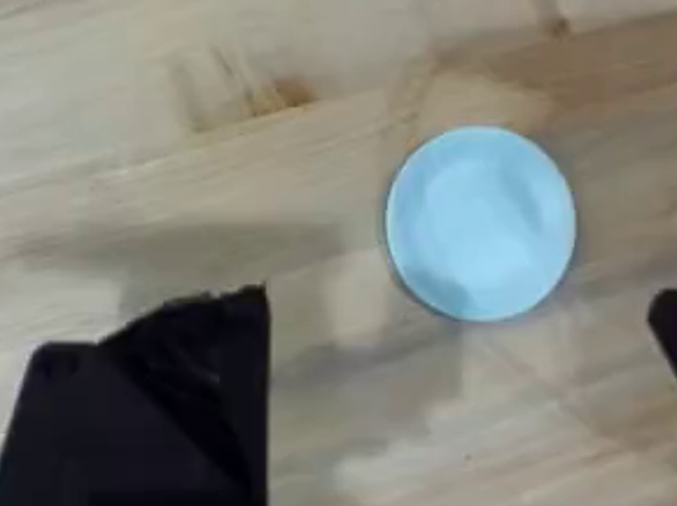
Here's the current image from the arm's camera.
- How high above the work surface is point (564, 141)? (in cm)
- 0.0 cm
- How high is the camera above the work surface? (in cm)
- 48.9 cm
